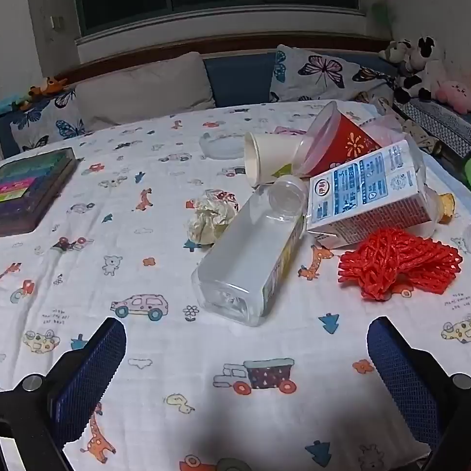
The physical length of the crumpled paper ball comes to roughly 5.8 cm.
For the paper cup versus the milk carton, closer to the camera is the milk carton.
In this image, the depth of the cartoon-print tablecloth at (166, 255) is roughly 29.3 cm.
